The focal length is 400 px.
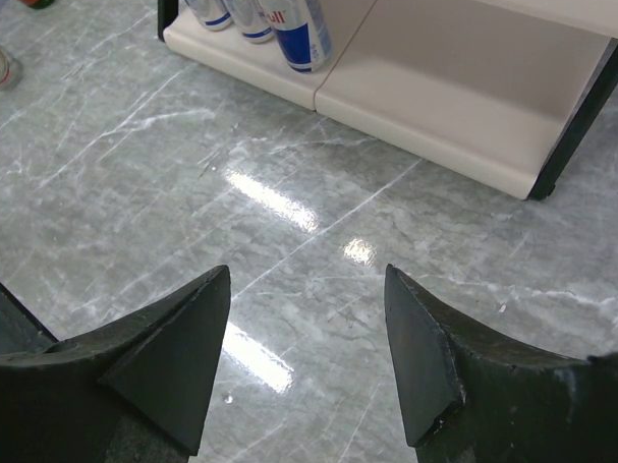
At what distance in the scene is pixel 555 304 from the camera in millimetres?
333

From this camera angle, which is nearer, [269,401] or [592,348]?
[592,348]

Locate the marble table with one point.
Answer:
(138,188)

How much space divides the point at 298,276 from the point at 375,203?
105mm

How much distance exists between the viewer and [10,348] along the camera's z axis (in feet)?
1.507

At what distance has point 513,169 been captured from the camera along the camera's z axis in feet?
1.131

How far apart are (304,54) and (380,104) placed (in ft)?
0.299

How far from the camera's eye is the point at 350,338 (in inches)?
14.53

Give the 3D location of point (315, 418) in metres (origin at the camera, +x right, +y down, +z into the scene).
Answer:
(0.006, 0.168, 0.359)

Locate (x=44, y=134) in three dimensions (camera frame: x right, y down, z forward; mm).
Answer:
(-357, -131, 543)

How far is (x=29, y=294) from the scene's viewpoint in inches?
18.80

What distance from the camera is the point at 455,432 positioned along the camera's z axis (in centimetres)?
6.8

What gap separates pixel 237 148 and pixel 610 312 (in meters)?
0.392

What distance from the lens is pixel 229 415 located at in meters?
0.379

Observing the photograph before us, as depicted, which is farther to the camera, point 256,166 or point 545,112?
point 256,166

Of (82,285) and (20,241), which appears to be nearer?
(82,285)

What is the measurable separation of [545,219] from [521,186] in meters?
0.040

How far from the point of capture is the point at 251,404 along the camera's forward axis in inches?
14.80
